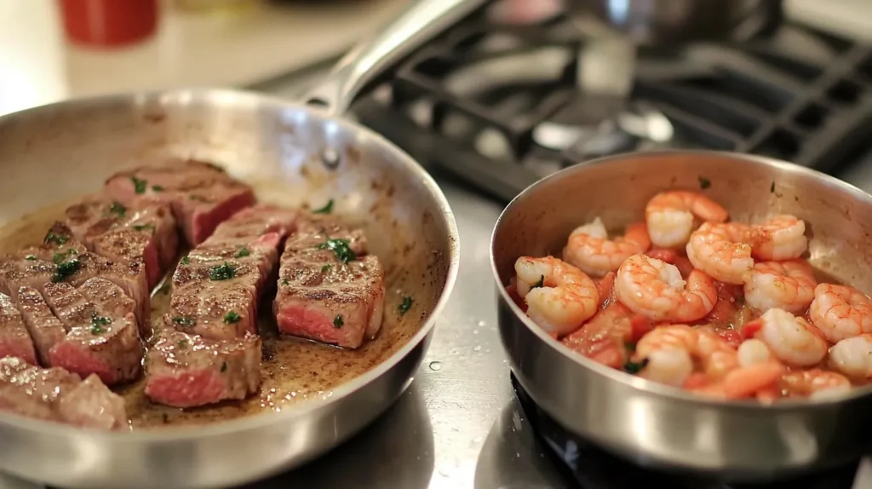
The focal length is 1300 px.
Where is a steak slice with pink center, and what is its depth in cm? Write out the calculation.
Pixel: (185, 193)
Edges: (106, 181), (251, 204)
Size in pixels = sqrt((251 - 106)^2 + (204 - 181)^2) = 147 px
Real size ≈ 8.2 cm
Distance = focal length * real size / size in pixels = 1300 * 8.2 / 147 = 72.5 cm
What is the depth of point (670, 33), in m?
0.754
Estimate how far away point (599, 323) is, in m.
0.576
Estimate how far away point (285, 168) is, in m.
0.763
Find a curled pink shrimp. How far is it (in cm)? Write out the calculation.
Pixel: (663, 290)
Edges: (616, 278), (714, 303)
Size in pixels = sqrt((714 - 616)^2 + (303 - 278)^2) = 101 px
Real size ≈ 4.6 cm
Distance = focal length * real size / size in pixels = 1300 * 4.6 / 101 = 59.2 cm
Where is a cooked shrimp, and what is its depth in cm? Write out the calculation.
Pixel: (683, 353)
Edges: (634, 353), (737, 356)
Size in pixels = sqrt((737 - 634)^2 + (356 - 353)^2) = 103 px
Real size ≈ 4.3 cm
Distance = focal length * real size / size in pixels = 1300 * 4.3 / 103 = 54.3 cm
